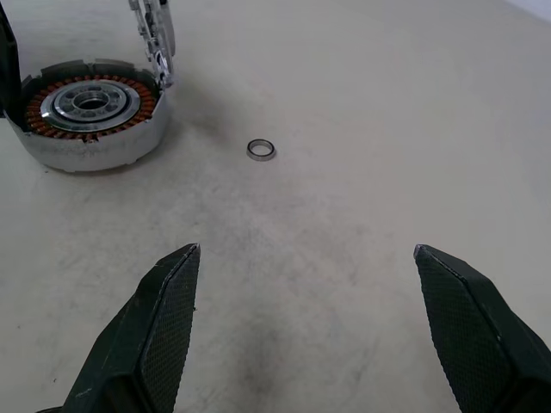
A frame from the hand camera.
**Depth reading at the spot at pixel [118, 67]? No need to be exact.**
The depth is 0.24 m.

**Depth of the spot at pixel [495, 340] from the viewer? No need to be exact.**
Depth: 0.07 m.

**Depth order question: does the spot at pixel [335, 142] come after the spot at pixel [251, 306] going away from the camera? Answer yes or no.**
yes

**How much is the distance from the spot at pixel [66, 309] to the spot at pixel [442, 317]? No need to be exact.**
Just about 0.15 m.

**How far off is the spot at pixel [442, 317] from whoever took this picture? No need to be exact.**
About 0.09 m.

**What's the camera depth reading for the spot at pixel [66, 309]? No need to be exact.**
Around 0.15 m.

